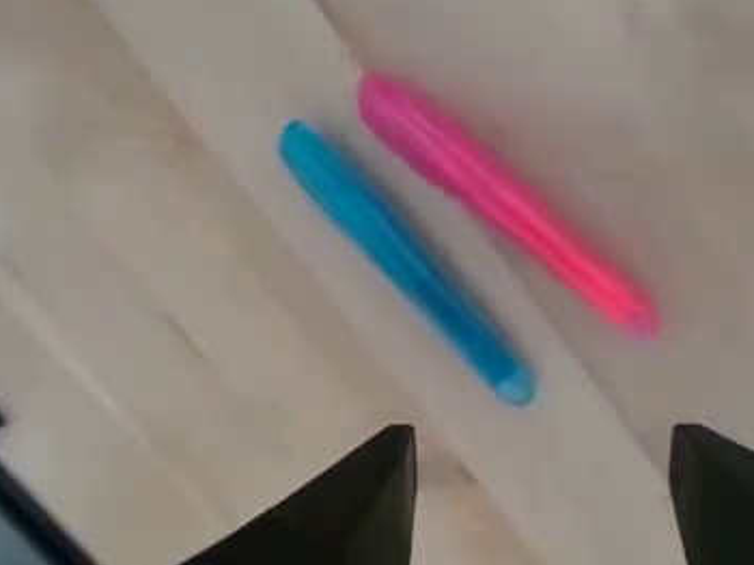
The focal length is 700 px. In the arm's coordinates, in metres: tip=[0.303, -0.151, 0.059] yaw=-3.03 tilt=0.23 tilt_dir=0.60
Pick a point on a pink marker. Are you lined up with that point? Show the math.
Pink marker: at (423, 134)
Going straight down, the gripper lands at: (583, 301)
Gap right in the image ≈ -0.038 m
Gap up in the image ≈ 0.037 m
Image right, in the arm's axes = (cos(yaw), sin(yaw)) = (cos(-3.03), sin(-3.03)) = (-0.994, -0.111)
Image up, in the arm's axes = (-sin(yaw), cos(yaw)) = (0.111, -0.994)
Move = gap right × image right + gap up × image up = -0.038 × (-0.994, -0.111) + 0.037 × (0.111, -0.994) = (0.042, -0.033) m
New position = tip + move = (0.303, -0.151) + (0.042, -0.033) = (0.345, -0.184) m
Length of the move = √(0.042² + (-0.033)²) = 0.053 m
Lined up (within 0.02 m)? 0.053 ≥ 0.02, so no
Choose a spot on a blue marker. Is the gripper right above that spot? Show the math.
Blue marker: at (345, 195)
Going straight down, the gripper lands at: (583, 301)
Gap right in the image ≈ -0.058 m
Gap up in the image ≈ 0.023 m
Image right, in the arm's axes = (cos(yaw), sin(yaw)) = (cos(-3.03), sin(-3.03)) = (-0.994, -0.111)
Image up, in the arm's axes = (-sin(yaw), cos(yaw)) = (0.111, -0.994)
Move = gap right × image right + gap up × image up = -0.058 × (-0.994, -0.111) + 0.023 × (0.111, -0.994) = (0.060, -0.016) m
New position = tip + move = (0.303, -0.151) + (0.060, -0.016) = (0.363, -0.167) m
Length of the move = √(0.060² + (-0.016)²) = 0.062 m
Lined up (within 0.02 m)? 0.062 ≥ 0.02, so no
